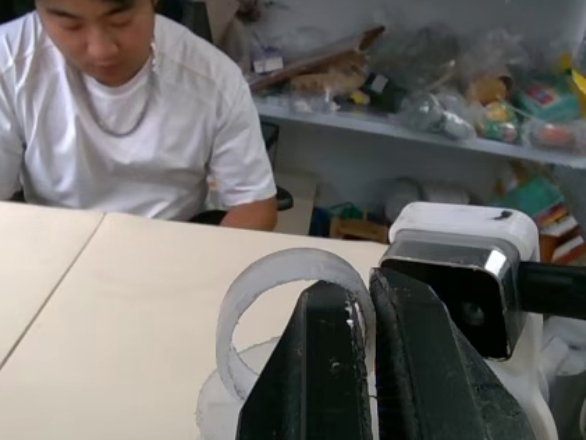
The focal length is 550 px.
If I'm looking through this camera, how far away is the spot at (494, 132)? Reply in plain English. I'd estimate 1.5 meters.
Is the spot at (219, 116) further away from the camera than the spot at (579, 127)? no
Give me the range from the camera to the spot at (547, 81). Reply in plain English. 1.5 meters or so.
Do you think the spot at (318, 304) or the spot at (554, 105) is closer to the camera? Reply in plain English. the spot at (318, 304)
